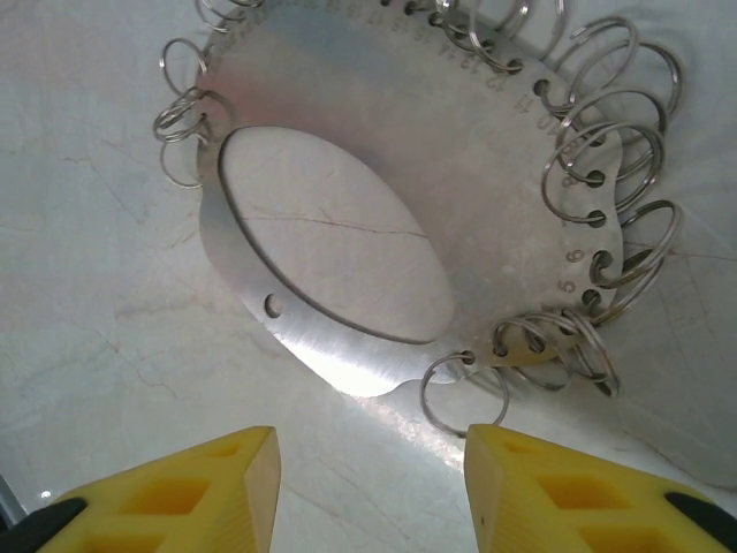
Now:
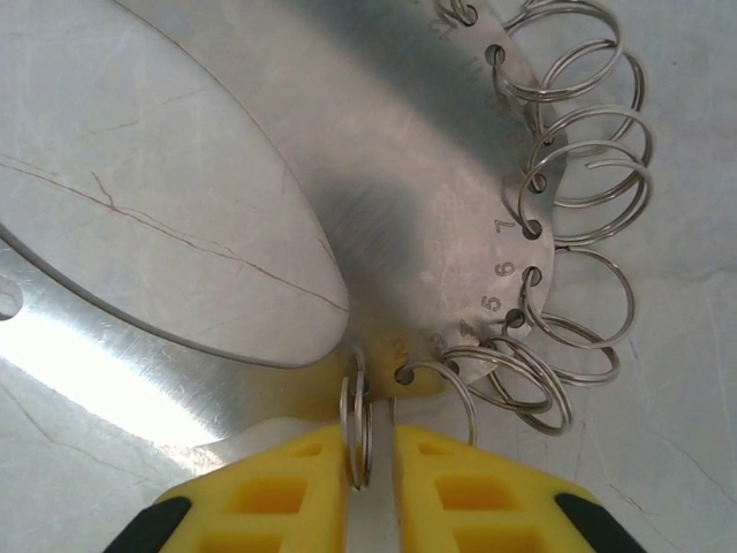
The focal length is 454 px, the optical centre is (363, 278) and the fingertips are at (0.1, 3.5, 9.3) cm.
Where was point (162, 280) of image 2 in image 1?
[364, 259]
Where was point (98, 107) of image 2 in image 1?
[316, 170]
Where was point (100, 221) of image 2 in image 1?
[328, 234]
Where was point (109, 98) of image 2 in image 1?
[320, 163]
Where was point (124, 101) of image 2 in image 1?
[327, 161]
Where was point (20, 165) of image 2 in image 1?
[289, 215]
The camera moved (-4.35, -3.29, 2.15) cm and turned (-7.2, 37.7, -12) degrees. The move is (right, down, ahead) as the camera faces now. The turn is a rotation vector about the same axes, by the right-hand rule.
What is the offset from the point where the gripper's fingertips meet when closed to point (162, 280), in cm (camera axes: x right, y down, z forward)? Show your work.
In image 1: (364, 259)
Lens distortion: small
Without the rotation = (364, 259) rotated by (7.2, -37.7, 12) degrees = (26, 149)
Parallax in x = 26 - 162 = -136 px
Pixels from centre = 26 - 363 = -337 px
Depth = (focal length × move right - pixels from centre × move ahead) / parallax = (454 × (-4.35) - (-337) × 2.15) / (-136) = (-1974.9 - (-724.55)) / (-136) = -1250.35 / (-136) = 9.2 cm
Right of the camera = (x - centre x) × depth / focal length = (162 - 363) × 9.2 / 454 = -4.1 cm
Down from the camera = (y - centre y) × depth / focal length = (280 - 278) × 9.2 / 454 = 0.0 cm
From the fingertips = (right, down, depth) - fingertips = (-4.1, 0.0, 9.2) - (0.1, 3.5, 9.3) = (-4.2, -3.5, -0.1) cm
Between the fingers? no
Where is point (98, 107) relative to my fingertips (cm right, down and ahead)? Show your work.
In image 1: (316, 170)
Lens distortion: small
Without the rotation = (316, 170) rotated by (7.2, -37.7, 12) degrees = (-32, 4)
Parallax in x = -32 - 98 = -130 px
Pixels from centre = -32 - 363 = -395 px
Depth = (focal length × move right - pixels from centre × move ahead) / parallax = (454 × (-4.35) - (-395) × 2.15) / (-130) = (-1974.9 - (-849.25)) / (-130) = -1125.65 / (-130) = 8.7 cm
Right of the camera = (x - centre x) × depth / focal length = (98 - 363) × 8.7 / 454 = -5.1 cm
Down from the camera = (y - centre y) × depth / focal length = (107 - 278) × 8.7 / 454 = -3.3 cm
From the fingertips = (right, down, depth) - fingertips = (-5.1, -3.3, 8.7) - (0.1, 3.5, 9.3) = (-5.2, -6.8, -0.6) cm
Between the fingers? no
